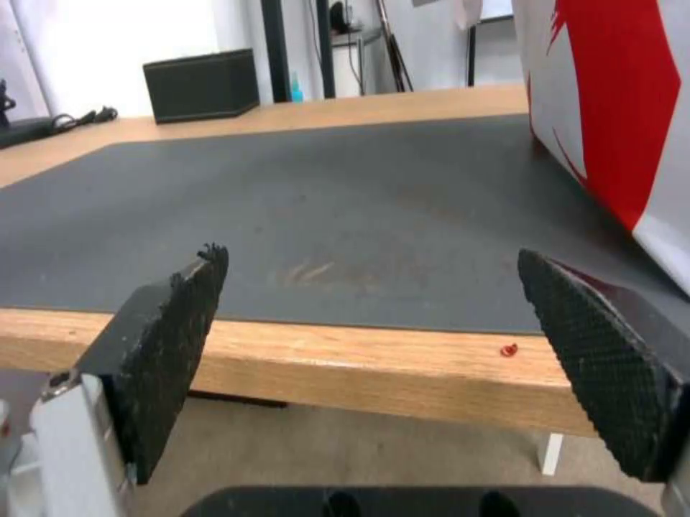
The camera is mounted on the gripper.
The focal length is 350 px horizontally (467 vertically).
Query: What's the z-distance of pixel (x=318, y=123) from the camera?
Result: Estimated at 596mm.
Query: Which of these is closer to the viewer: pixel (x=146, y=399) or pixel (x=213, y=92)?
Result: It's pixel (x=146, y=399).
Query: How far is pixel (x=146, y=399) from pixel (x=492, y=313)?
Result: I get 172mm.
